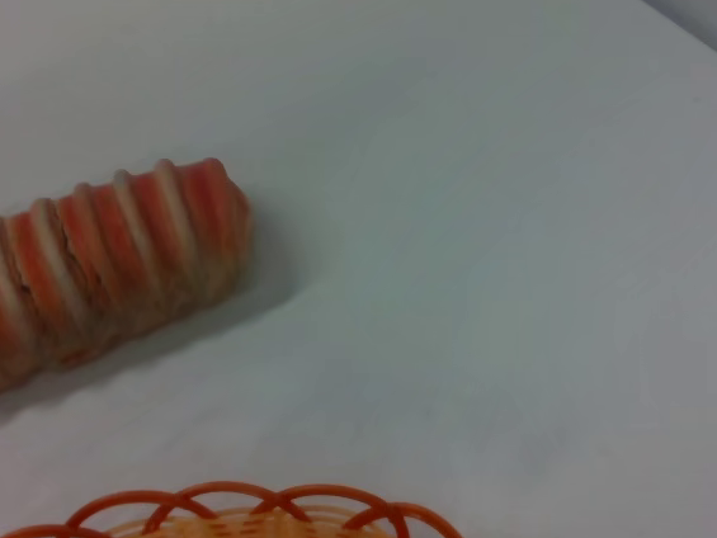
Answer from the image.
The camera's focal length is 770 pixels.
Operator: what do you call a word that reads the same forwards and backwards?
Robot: It's called a palindrome.
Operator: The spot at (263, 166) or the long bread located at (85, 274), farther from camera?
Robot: the spot at (263, 166)
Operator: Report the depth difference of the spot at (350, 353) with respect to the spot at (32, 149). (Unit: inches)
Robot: -2.0 inches
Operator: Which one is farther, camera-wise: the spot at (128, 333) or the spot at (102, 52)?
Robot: the spot at (102, 52)
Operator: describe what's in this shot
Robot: A ridged reddish-brown and tan roll that looks like bread lies on a pale surface, with the rim of a woven basket at the bottom edge.
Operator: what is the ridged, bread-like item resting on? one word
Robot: Table
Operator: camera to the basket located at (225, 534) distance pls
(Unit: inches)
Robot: 9.5 inches
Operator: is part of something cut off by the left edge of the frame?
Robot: Yes, it is.
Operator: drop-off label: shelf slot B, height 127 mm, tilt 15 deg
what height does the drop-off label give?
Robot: The label gives a height of 127 mm.
